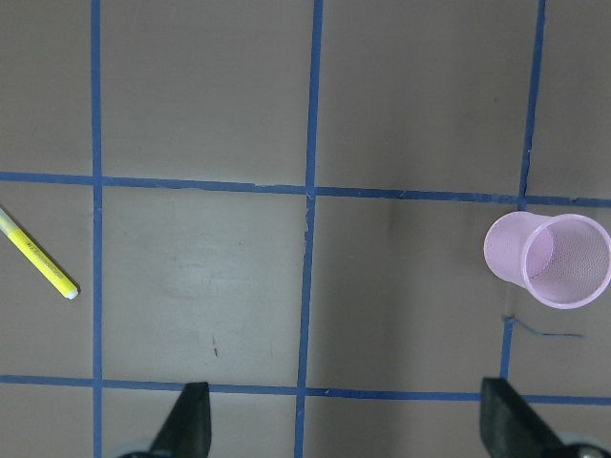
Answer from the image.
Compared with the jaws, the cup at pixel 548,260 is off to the right.
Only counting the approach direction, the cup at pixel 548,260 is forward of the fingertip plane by 0.35 m.
